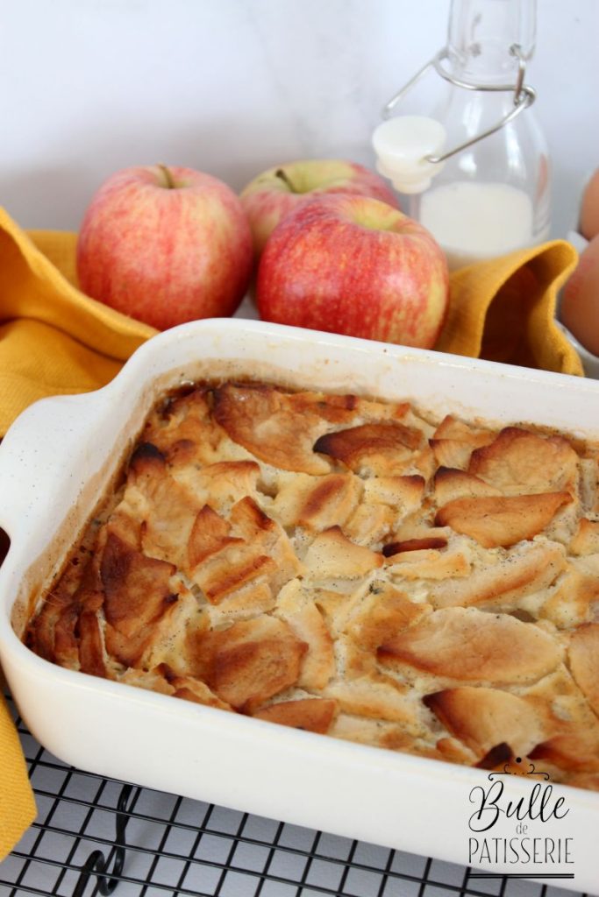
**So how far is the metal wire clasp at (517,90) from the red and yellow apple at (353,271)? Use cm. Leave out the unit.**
11

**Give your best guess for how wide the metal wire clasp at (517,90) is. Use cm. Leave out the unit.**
4

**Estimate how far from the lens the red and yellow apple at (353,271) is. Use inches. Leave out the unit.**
26

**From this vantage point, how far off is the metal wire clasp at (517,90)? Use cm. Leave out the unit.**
69

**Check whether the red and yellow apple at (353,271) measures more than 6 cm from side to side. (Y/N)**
Y

